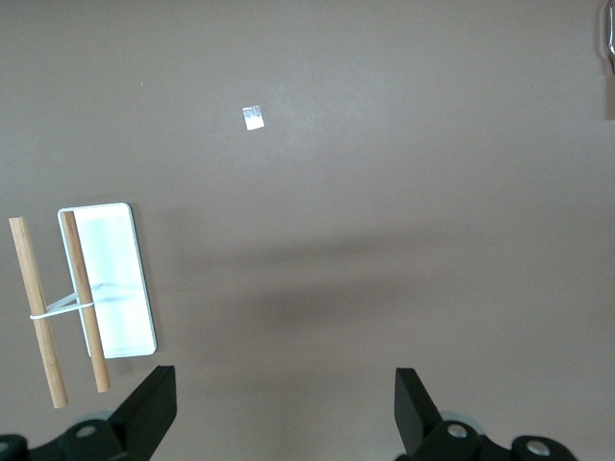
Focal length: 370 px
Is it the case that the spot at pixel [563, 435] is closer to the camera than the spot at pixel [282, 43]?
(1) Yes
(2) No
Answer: (2) No
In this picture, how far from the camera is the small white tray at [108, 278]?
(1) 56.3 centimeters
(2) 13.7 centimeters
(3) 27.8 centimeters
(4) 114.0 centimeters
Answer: (1) 56.3 centimeters
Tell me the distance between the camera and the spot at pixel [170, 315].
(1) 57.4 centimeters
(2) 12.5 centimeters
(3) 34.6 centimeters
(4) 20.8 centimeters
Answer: (1) 57.4 centimeters
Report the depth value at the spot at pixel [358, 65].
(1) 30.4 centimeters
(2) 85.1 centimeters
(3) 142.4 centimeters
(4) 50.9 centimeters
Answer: (4) 50.9 centimeters
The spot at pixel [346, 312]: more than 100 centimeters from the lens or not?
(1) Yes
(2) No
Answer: (2) No
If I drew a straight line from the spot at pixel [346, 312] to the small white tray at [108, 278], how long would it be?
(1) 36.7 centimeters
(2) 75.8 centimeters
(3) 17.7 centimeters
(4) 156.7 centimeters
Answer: (1) 36.7 centimeters
